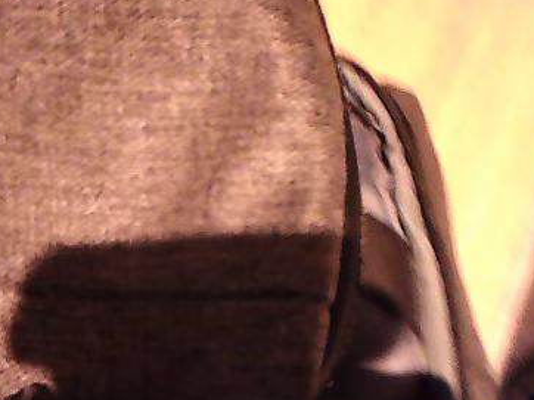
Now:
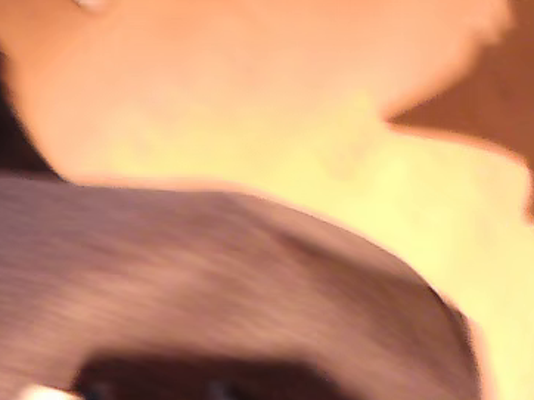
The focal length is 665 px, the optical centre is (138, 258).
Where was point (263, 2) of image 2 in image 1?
out of view
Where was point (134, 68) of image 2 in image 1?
out of view
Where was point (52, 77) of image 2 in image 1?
out of view
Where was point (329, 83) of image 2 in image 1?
out of view
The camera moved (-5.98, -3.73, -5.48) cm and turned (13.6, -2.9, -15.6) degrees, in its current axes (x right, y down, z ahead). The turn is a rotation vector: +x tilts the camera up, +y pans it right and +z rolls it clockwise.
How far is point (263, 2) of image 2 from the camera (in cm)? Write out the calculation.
In image 1: out of view, so can't triangulate
Depth by eye ~ 56.7 cm
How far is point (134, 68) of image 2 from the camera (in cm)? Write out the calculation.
In image 1: out of view, so can't triangulate
Depth by eye ~ 56.2 cm
